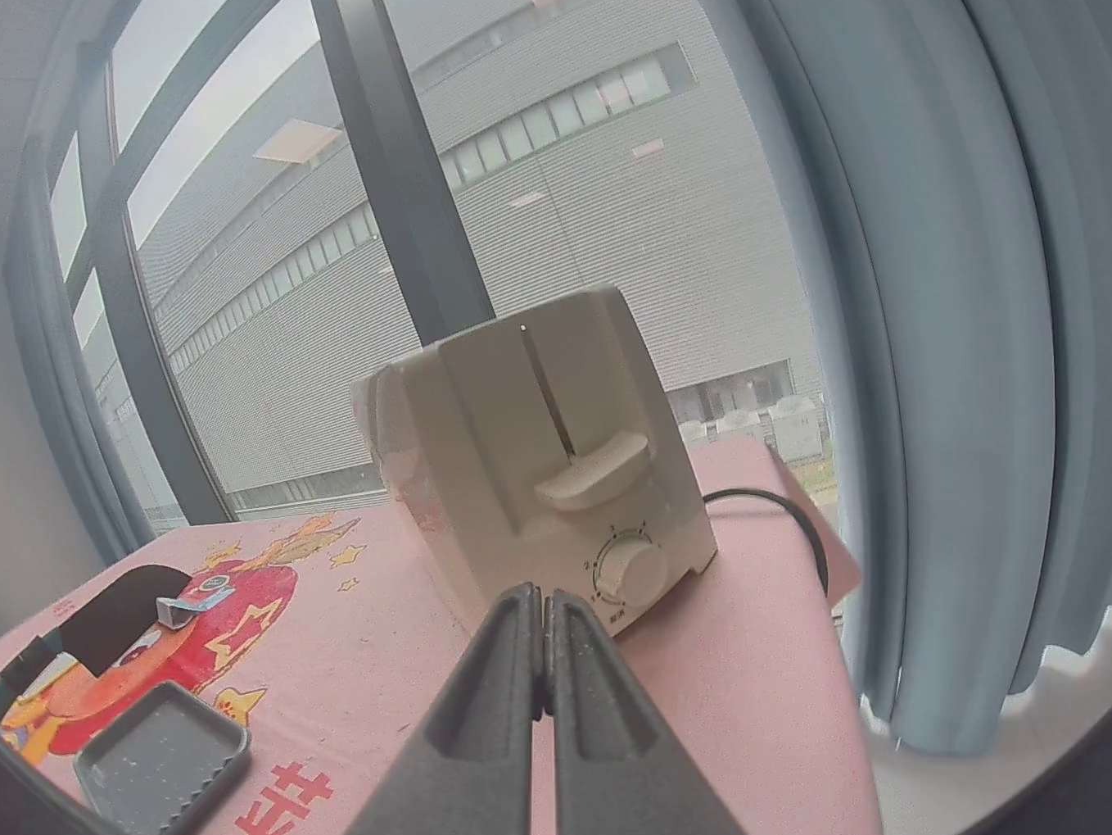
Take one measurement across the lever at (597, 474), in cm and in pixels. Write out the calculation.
Physical size ≈ 4.9 cm
Edge pixels: (545, 502), (650, 447)
Apparent size = √((650 − 545)² + (502 − 447)²) = 119 px
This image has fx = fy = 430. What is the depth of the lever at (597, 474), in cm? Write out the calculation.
Depth = focal length × physical size / apparent size = 430 × 4.9 / 119 = 17.7 cm
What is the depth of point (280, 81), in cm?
75.0
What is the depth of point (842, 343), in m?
0.404
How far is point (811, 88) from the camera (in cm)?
33.1
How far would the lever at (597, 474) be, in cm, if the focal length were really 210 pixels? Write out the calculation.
Depth = focal length × physical size / apparent size = 210 × 4.9 / 119 = 8.6 cm
